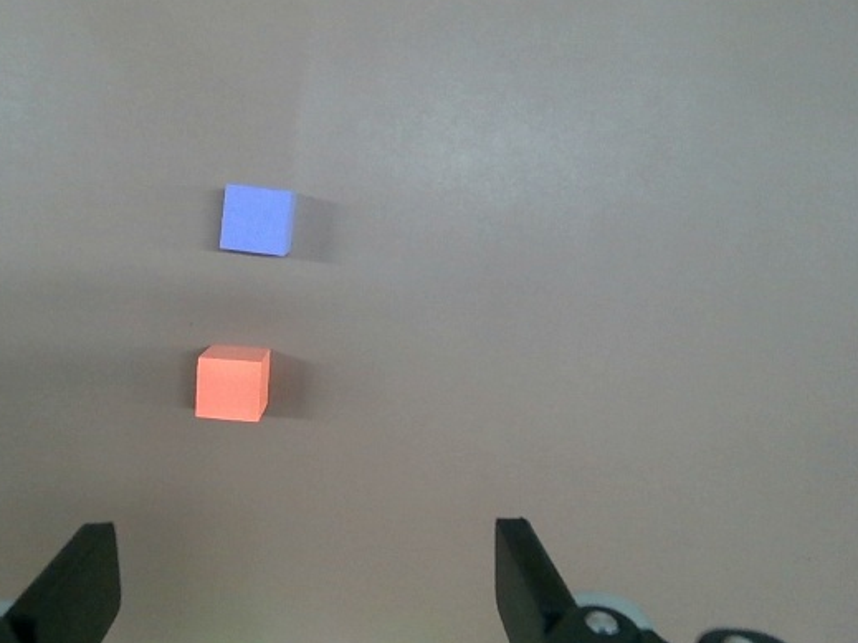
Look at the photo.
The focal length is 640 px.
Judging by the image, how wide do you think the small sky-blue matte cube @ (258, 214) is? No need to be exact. 63 mm or so.
